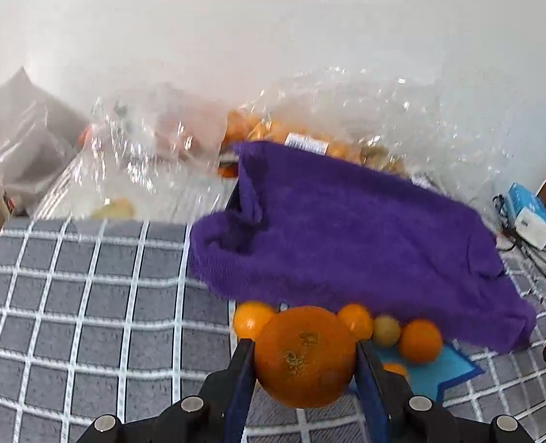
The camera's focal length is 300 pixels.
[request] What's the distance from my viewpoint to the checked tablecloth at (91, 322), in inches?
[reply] 7.6
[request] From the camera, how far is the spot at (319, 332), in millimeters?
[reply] 99
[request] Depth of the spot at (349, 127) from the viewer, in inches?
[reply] 17.2
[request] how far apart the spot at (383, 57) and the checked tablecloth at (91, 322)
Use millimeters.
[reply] 513
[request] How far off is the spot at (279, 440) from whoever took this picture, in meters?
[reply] 0.155
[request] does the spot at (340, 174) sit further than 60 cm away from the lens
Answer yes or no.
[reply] no
